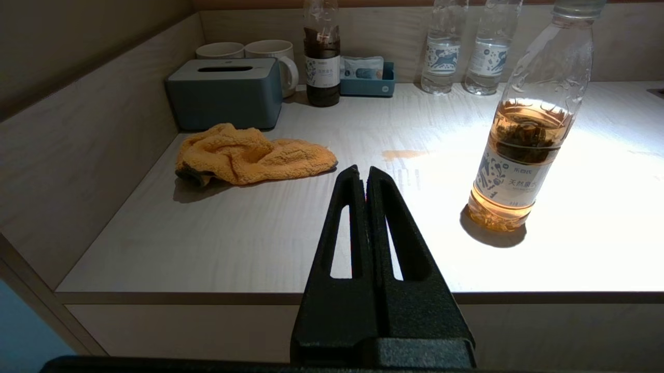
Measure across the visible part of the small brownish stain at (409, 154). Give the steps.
Physical size ≈ 6.5 cm
Edge pixels: (382, 156), (426, 154)
Size in the image = √((426 - 382)² + (156 - 154)²) = 44 px
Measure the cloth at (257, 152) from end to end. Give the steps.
Physical size ≈ 19.6 cm
Edge pixels: (178, 156), (328, 150)
Size in the image = √((328 - 178)² + (156 - 150)²) = 150 px
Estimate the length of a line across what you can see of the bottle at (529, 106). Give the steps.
Physical size ≈ 6.4 cm
Edge pixels: (502, 95), (572, 124)
Size in the image = √((572 - 502)² + (124 - 95)²) = 76 px
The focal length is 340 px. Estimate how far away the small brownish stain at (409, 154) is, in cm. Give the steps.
Depth = focal length · physical size / size in the image = 340 · 6.5 / 44 = 50.2 cm
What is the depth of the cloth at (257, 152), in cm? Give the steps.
Depth = focal length · physical size / size in the image = 340 · 19.6 / 150 = 44.4 cm
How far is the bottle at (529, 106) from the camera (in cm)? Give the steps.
Depth = focal length · physical size / size in the image = 340 · 6.4 / 76 = 28.6 cm
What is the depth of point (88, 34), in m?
0.384
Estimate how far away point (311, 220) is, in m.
0.400
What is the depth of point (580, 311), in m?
0.331
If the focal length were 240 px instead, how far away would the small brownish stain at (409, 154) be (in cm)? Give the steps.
Depth = focal length · physical size / size in the image = 240 · 6.5 / 44 = 35.5 cm
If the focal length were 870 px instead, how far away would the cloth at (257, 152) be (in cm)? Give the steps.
Depth = focal length · physical size / size in the image = 870 · 19.6 / 150 = 113.7 cm
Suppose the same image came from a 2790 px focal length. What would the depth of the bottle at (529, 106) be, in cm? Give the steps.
Depth = focal length · physical size / size in the image = 2790 · 6.4 / 76 = 234.9 cm
